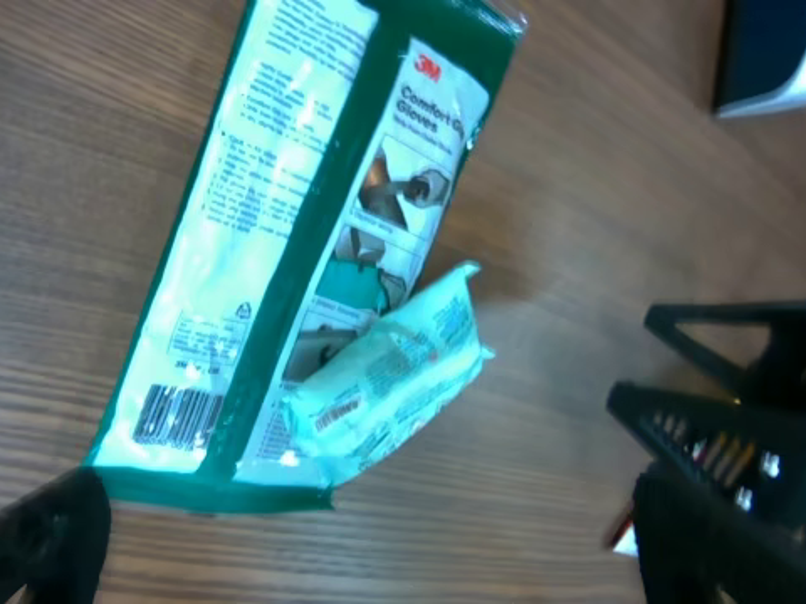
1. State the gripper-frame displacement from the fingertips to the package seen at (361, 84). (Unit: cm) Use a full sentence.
To land the fingertips on the package seen at (361, 84), translate the gripper 0.5 cm left, 5.2 cm up and 20.6 cm forward.
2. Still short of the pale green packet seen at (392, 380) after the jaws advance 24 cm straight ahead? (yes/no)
no
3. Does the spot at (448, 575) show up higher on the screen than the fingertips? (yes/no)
No.
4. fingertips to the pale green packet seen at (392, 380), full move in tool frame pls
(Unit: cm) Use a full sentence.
The fingertips will meet the pale green packet seen at (392, 380) after a gripper-frame move of 1.0 cm right, 8.2 cm down and 15.8 cm forward.
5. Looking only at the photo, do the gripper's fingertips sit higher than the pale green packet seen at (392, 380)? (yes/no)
No.
